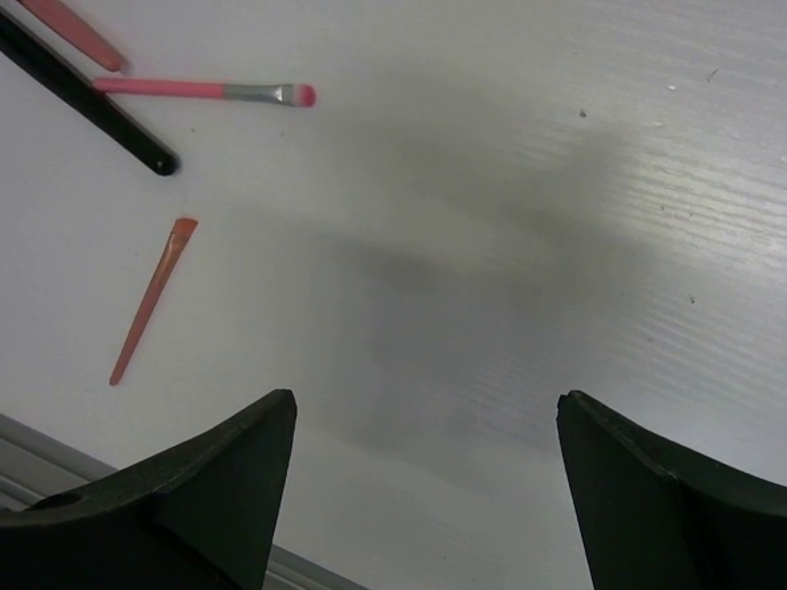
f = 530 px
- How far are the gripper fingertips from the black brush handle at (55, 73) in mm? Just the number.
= 219
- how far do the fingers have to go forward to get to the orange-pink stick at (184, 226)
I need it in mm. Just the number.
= 108
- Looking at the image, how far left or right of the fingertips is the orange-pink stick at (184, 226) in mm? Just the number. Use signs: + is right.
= -110
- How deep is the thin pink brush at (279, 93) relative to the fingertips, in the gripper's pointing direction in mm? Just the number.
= 124
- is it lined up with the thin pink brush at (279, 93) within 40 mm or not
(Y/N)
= N
